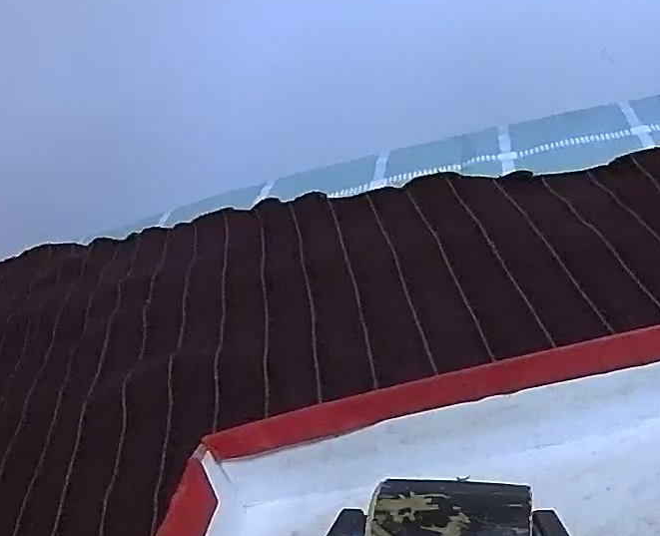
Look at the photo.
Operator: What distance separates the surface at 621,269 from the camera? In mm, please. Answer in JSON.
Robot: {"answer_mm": 323}
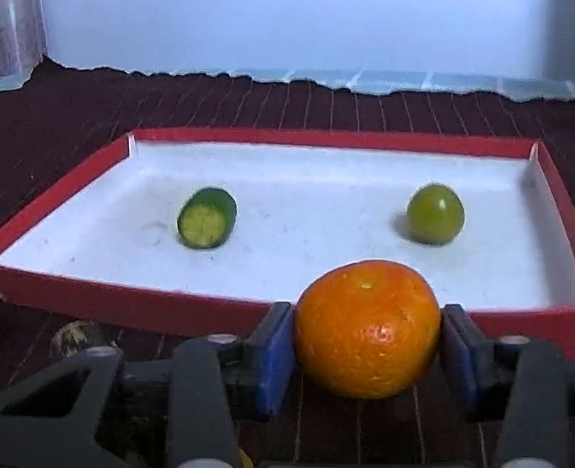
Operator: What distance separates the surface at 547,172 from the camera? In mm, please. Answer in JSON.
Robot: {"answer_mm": 331}
